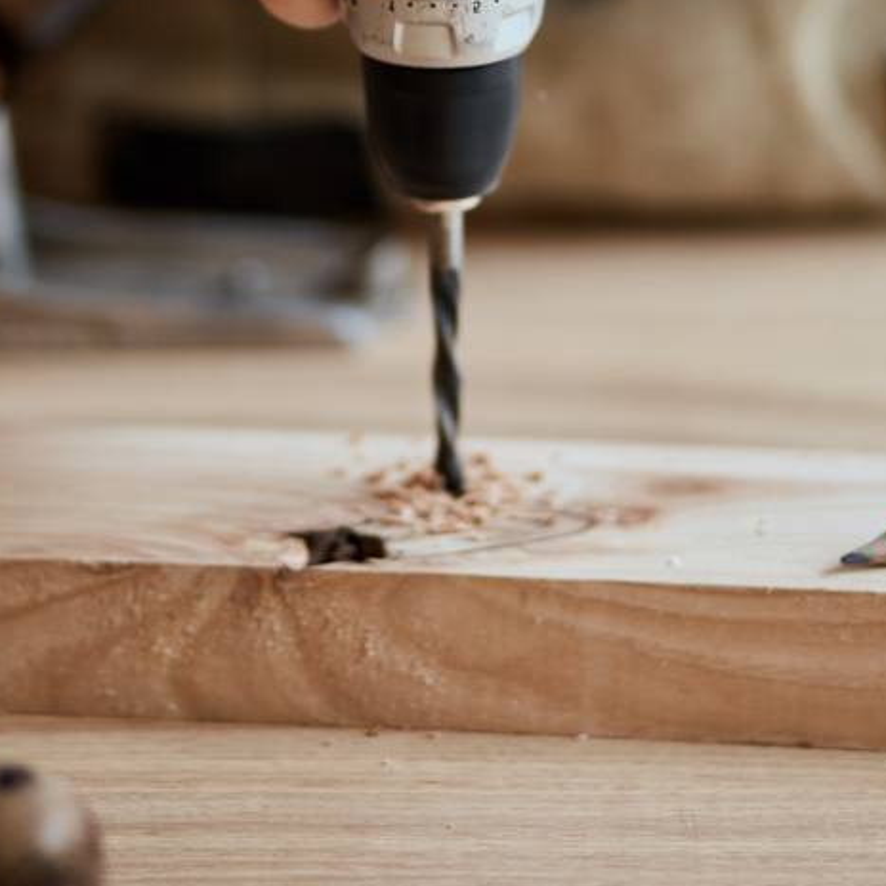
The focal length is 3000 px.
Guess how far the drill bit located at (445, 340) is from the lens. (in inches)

approximately 27.0 inches

